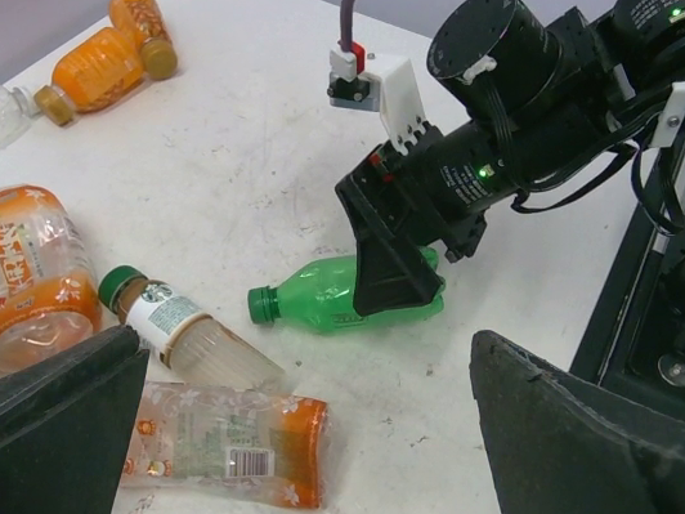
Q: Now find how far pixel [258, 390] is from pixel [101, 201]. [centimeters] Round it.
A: 29 cm
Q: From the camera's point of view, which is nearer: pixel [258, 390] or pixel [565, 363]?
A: pixel [258, 390]
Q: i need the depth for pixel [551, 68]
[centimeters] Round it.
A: 29 cm
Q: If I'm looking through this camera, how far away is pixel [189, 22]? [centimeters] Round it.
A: 74 cm
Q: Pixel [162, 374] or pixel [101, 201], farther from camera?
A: pixel [101, 201]
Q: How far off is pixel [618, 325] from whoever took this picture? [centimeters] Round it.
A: 49 cm
